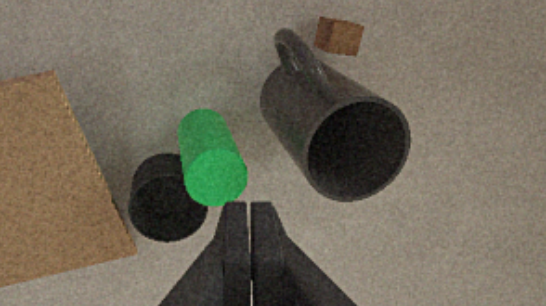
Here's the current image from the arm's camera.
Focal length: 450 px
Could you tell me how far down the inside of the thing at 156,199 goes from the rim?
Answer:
Approximately 4.0cm
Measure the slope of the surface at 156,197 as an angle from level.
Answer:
Approximately 1 deg
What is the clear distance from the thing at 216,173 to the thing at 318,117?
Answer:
Approximately 2.9cm
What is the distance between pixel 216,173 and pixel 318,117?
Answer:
Approximately 7.2cm
